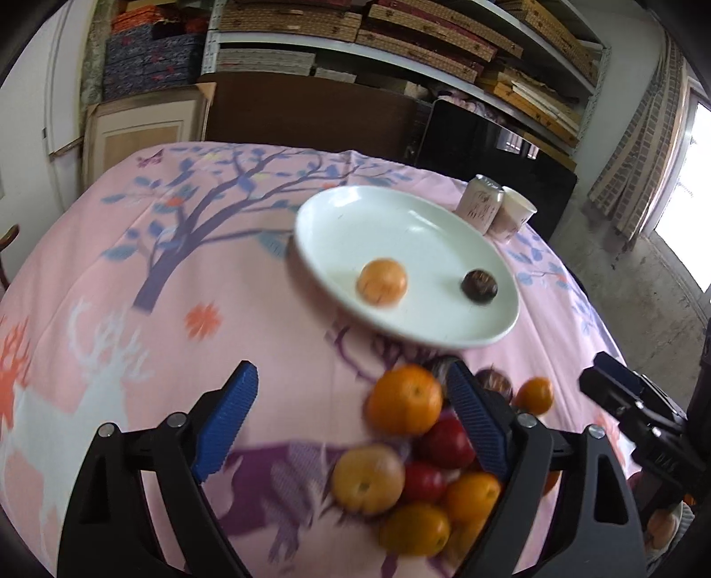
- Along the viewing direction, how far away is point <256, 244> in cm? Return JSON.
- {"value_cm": 26.3}
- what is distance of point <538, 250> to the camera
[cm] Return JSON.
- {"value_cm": 43.4}
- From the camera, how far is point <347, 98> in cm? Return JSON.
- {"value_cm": 86.7}
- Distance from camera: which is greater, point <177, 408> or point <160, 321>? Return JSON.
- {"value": "point <160, 321>"}
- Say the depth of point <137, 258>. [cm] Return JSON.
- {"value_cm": 21.2}
